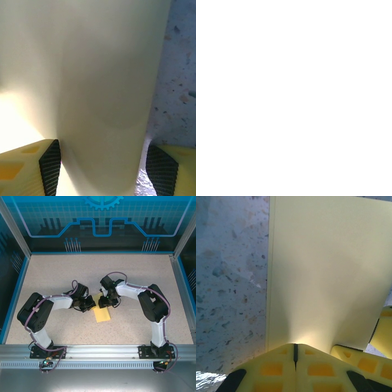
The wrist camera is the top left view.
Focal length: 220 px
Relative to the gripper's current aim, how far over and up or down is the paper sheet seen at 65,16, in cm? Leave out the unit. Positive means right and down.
[-1.5, -5.5]

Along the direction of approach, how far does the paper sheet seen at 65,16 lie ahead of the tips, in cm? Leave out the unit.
0.9

